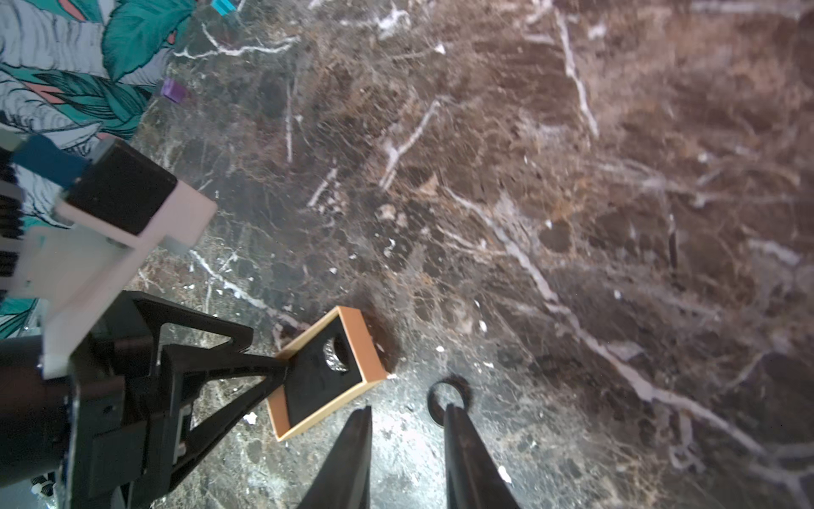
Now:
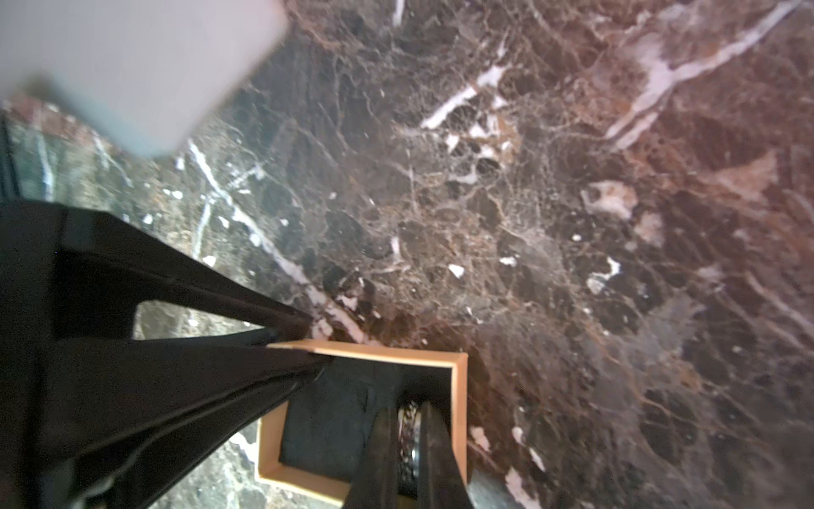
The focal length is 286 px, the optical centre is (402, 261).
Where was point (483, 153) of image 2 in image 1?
[335, 210]
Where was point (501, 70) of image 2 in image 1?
[336, 169]
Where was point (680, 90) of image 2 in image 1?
[401, 158]
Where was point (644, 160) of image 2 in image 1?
[394, 191]
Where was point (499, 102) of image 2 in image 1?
[337, 184]
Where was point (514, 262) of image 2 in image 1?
[355, 256]
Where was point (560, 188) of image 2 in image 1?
[367, 215]
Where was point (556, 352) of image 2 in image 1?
[378, 291]
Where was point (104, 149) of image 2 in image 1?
[145, 276]
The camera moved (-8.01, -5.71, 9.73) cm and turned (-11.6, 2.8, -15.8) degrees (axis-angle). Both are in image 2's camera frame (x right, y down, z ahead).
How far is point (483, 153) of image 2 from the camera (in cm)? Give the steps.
Match in image 1: (335, 210)
Lens distortion: small
Without the rotation = (335, 210) rotated by (11.6, -2.8, 15.8) degrees = (341, 127)
Shift in x = 341 - 483 = -142 px
Pixels from centre = 341 - 402 = -61 px
Depth = (focal length * move right - pixels from centre * move ahead) / shift = (286 * (-8.01) - (-61) * 9.73) / (-142) = (-2290.86 - (-593.53)) / (-142) = -1697.33 / (-142) = 12.0 cm
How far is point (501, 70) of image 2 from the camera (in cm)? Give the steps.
Match in image 1: (336, 169)
Lens distortion: small, but non-square pixels can throw off triangulation
Depth by eye ~ 12.0 cm
